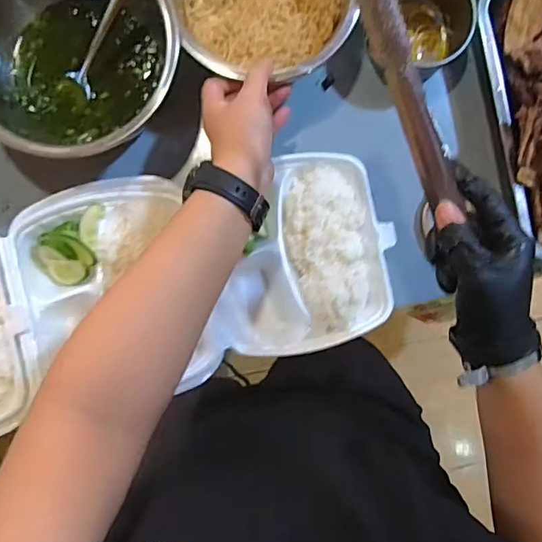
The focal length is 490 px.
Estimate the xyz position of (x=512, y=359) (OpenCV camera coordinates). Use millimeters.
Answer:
(178, 65, 346)

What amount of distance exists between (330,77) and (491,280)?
1.090 feet

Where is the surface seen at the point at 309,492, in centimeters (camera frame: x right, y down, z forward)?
(2.4, 13.3, 28.9)

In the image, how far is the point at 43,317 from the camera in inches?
20.45

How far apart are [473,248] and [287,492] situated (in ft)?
0.66

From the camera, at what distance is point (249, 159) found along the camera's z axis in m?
0.41

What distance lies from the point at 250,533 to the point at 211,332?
281 mm

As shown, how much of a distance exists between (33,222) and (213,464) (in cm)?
32.5

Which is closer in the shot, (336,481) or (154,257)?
(336,481)

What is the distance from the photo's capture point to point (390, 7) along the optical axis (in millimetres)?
304

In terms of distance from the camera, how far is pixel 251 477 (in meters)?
0.32

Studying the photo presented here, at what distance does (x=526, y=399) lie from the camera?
1.147 ft

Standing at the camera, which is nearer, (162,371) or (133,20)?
(162,371)

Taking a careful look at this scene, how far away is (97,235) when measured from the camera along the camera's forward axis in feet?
1.73

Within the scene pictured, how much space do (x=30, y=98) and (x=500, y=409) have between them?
55.4cm

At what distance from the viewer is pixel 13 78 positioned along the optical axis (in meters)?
0.54

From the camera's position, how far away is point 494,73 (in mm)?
519

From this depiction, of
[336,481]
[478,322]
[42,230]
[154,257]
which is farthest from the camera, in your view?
[42,230]

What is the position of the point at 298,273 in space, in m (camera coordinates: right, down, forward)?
(0.032, 0.004, 0.539)

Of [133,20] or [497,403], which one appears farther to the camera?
[133,20]

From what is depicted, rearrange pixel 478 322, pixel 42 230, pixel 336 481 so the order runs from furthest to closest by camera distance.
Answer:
pixel 42 230, pixel 478 322, pixel 336 481

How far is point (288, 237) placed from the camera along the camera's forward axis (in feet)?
1.75
